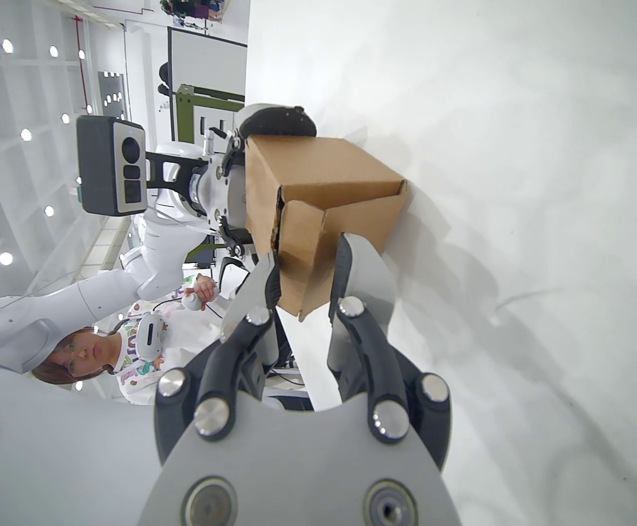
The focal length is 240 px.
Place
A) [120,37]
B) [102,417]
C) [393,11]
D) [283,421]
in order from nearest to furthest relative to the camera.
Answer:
[283,421]
[393,11]
[102,417]
[120,37]

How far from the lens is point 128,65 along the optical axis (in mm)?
4051

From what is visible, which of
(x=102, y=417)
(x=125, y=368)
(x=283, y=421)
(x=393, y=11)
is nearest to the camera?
(x=283, y=421)

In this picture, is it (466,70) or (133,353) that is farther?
(133,353)

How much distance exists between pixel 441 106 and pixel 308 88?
0.19 meters

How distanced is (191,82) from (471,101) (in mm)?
1601

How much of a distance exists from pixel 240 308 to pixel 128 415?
1.491ft

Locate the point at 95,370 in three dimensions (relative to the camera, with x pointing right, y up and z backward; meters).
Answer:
(-0.709, -0.398, -0.679)

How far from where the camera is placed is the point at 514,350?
9.6cm

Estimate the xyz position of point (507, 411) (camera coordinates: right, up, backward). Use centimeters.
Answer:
(8.5, -7.5, -9.8)

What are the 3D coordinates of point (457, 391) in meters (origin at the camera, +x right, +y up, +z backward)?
(0.075, -0.079, -0.122)

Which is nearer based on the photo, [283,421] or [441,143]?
[283,421]

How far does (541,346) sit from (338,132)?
0.666 ft

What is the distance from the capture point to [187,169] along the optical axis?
0.24 metres

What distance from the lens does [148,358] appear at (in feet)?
2.40

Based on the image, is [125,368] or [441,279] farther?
[125,368]

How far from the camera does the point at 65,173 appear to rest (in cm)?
411.8

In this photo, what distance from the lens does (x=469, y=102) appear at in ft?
0.35

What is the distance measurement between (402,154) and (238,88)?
58.75 inches

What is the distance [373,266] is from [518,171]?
70mm

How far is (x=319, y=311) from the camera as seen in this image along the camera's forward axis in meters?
0.29

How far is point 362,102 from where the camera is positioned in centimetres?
17.9

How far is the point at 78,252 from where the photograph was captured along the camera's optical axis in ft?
14.80
